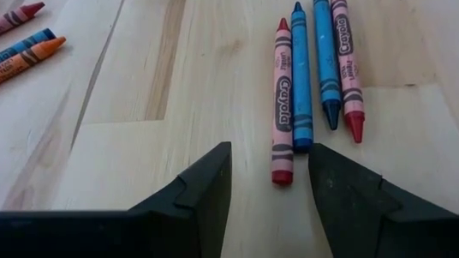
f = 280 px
Side offset from my fingertips to the pink crayon located at <283, 139>?
0.2 inches right.
Determine the axial distance between the fingertips and the orange crayon located at <8, 69>.
[A] 2.2 inches [B] 0.8 inches [C] 0.4 inches [D] 1.3 inches
A
distance gripper fingertips→the red crayon located at <14, 18>?
[A] 13.6 inches [B] 7.6 inches [C] 4.3 inches [D] 2.4 inches
B
how far do I still have to push forward to be even with the pink crayon located at <283, 139>
0.3 inches.
Should the hand be moved left or right to match up with the orange crayon located at <8, 69>?
[A] left [B] right
A
In the camera on the hand, the orange crayon located at <8, 69> is how much up or down from the gripper center line?
[A] 0.9 inches down [B] 0.9 inches up
B
